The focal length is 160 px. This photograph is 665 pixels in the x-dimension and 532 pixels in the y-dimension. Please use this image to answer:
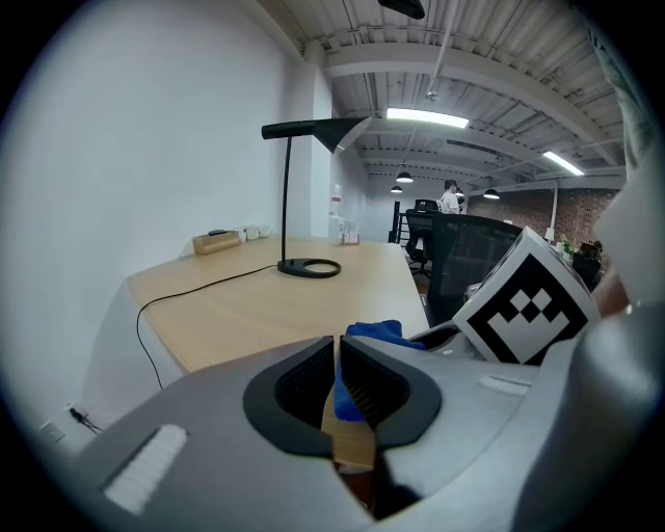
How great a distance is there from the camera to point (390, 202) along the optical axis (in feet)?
14.67

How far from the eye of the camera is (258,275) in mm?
452

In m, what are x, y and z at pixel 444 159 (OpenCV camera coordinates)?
(3.121, -2.856, 3.381)

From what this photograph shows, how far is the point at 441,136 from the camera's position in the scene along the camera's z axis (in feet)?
7.60

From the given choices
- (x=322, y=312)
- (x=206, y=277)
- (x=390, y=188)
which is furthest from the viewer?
(x=390, y=188)

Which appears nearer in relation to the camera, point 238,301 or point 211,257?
point 238,301

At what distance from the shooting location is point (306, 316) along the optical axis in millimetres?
288

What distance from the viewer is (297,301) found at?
0.33m

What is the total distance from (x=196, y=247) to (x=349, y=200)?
348.7cm

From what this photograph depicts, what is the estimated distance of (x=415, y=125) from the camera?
234.2cm

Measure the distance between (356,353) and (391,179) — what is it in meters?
5.23

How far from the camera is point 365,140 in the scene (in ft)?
11.64

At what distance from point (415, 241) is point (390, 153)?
353.1 centimetres

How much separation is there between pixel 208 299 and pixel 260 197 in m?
1.00

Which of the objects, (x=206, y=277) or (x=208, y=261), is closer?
(x=206, y=277)

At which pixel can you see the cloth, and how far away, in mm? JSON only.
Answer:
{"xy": [379, 333], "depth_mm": 191}

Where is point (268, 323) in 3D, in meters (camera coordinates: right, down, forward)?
(-0.116, 0.113, 0.260)

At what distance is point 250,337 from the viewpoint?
22.4 cm
